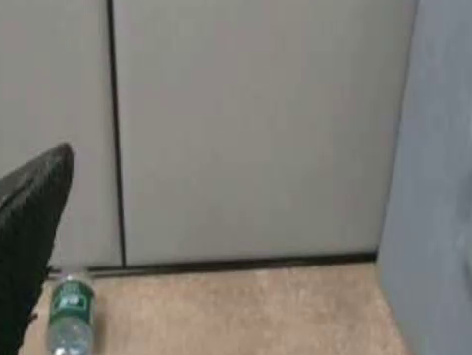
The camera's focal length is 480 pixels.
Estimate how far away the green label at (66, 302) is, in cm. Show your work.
Physical size ≈ 5.2 cm
Edge pixels: (51, 302), (94, 303)
Size in the image = √((94 − 51)² + (303 − 302)²) = 43 px
Depth = focal length × physical size ÷ size in the image = 480 × 5.2 ÷ 43 = 58.0 cm
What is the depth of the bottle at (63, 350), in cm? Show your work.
Physical size ≈ 5.2 cm
Edge pixels: (48, 350), (92, 351)
Size in the image = √((92 − 48)² + (351 − 350)²) = 44 px
Depth = focal length × physical size ÷ size in the image = 480 × 5.2 ÷ 44 = 56.7 cm
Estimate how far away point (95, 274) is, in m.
0.723
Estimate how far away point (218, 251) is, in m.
0.742
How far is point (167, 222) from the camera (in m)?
0.712
